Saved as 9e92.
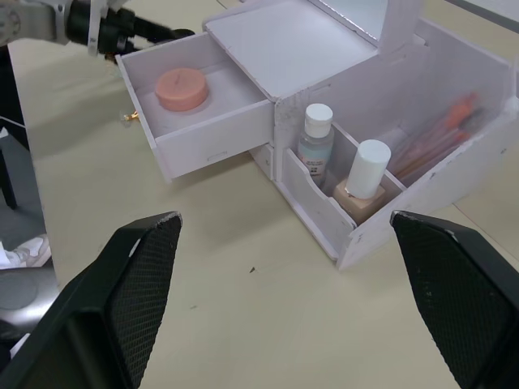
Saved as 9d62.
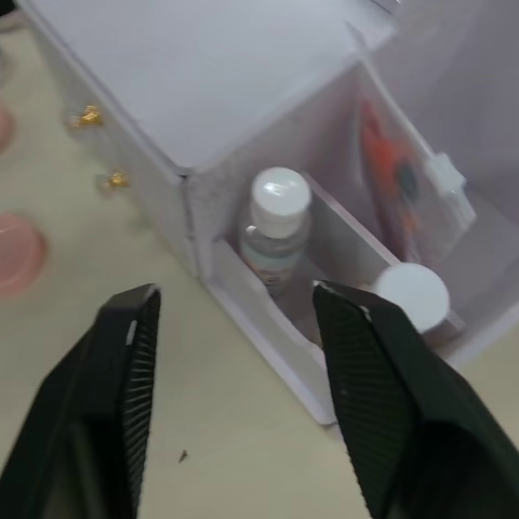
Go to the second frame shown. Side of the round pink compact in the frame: left.
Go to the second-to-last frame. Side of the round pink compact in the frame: left.
